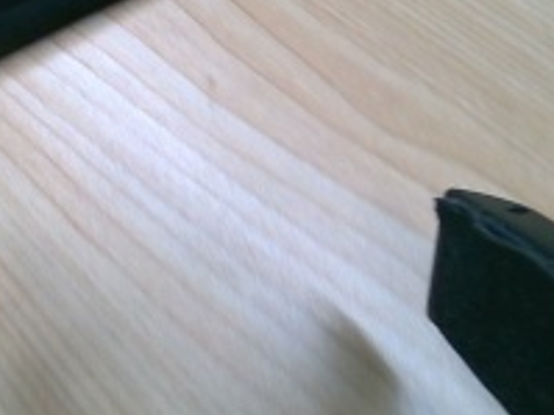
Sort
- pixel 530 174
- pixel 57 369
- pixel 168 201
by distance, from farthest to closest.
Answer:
1. pixel 530 174
2. pixel 168 201
3. pixel 57 369

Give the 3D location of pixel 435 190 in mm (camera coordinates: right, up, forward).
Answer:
(35, 4, 146)

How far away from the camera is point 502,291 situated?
0.09 metres

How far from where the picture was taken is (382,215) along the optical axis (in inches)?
5.52

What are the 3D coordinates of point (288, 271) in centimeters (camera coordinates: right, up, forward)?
(0.2, -1.3, 12.9)

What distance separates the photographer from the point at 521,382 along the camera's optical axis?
0.280 ft

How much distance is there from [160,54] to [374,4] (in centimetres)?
6.2

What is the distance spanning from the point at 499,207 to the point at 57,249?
0.08m

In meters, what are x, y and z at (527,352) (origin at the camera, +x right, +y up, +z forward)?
(0.030, -0.018, 0.084)

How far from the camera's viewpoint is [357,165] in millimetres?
145

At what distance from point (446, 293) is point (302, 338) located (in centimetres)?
3.4

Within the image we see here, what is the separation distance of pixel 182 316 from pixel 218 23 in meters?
0.08

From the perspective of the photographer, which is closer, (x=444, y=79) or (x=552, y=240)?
(x=552, y=240)

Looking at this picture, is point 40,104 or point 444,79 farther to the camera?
point 444,79

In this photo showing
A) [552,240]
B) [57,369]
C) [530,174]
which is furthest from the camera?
[530,174]

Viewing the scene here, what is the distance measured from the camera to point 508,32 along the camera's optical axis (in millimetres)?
176

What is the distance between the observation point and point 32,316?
0.367ft

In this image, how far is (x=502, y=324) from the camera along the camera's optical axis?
0.09 meters

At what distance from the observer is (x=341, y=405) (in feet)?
0.39

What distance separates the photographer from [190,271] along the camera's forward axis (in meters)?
0.12

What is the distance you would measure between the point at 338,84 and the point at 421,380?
0.234ft

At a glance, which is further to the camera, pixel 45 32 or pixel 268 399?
pixel 45 32

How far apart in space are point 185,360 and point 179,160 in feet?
0.15
